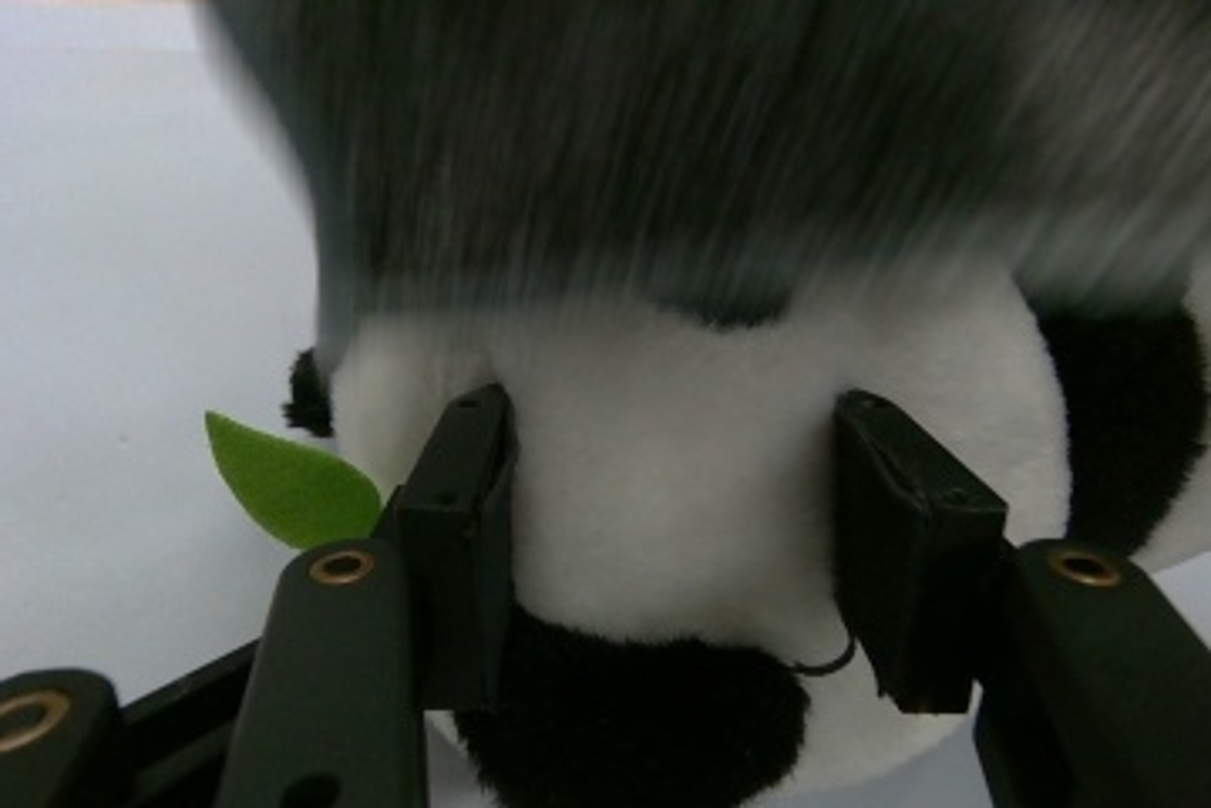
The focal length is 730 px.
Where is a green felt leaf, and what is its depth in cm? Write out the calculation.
Position in the image: (284, 483)
Endpoints: (260, 528), (301, 446)
Size in pixels = √((301 − 260)² + (528 − 446)²) = 92 px
True size ≈ 1.6 cm
Depth = focal length × true size / size in pixels = 730 × 1.6 / 92 = 12.7 cm
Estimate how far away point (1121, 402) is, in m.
0.102
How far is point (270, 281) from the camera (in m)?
0.209
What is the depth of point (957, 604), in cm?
6.7
